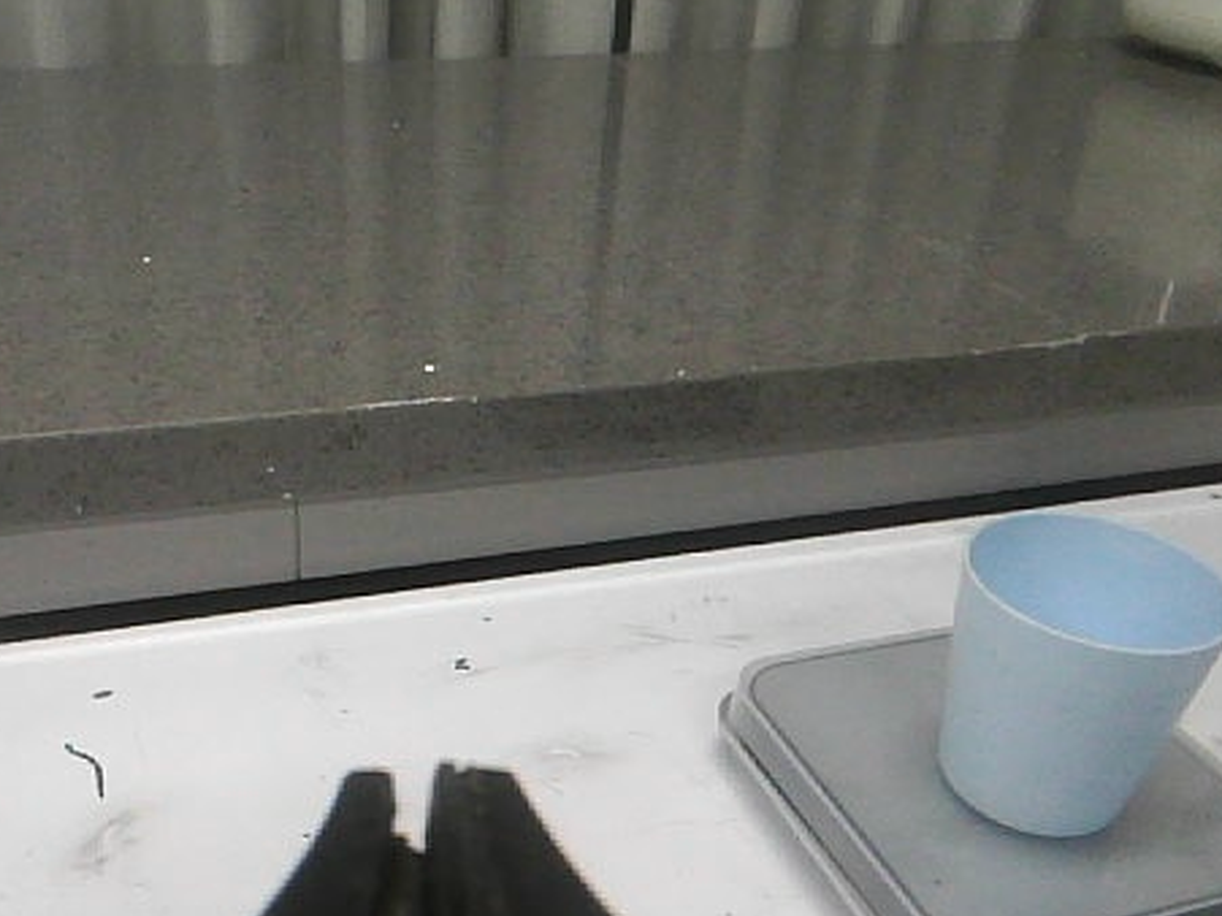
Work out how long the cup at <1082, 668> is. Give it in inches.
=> ~4.0 in.
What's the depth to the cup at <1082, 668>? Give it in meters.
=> ~0.372 m.
